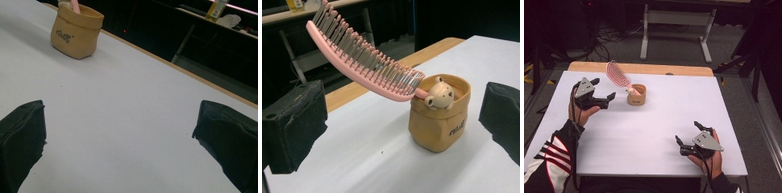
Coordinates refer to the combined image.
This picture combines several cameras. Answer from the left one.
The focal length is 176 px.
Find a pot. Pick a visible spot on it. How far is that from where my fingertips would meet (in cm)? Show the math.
Where the fingertips would meet: at (120, 106), depth ≈ 11.2 cm
Pot: at (76, 31), depth ≈ 28.4 cm
Ahead = object depth - fingertip depth = 28.4 - 11.2 = 17.2 cm
Right of the fingertips ≈ -5.7 cm
Down from the fingertips ≈ -11.2 cm
Distance = sqrt(ahead^2 + right^2 + down^2) = sqrt(17.2^2 + (-5.7)^2 + (-11.2)^2) = 21.3 cm
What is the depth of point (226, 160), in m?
0.073
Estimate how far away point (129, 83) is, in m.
0.296
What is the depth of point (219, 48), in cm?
144.1
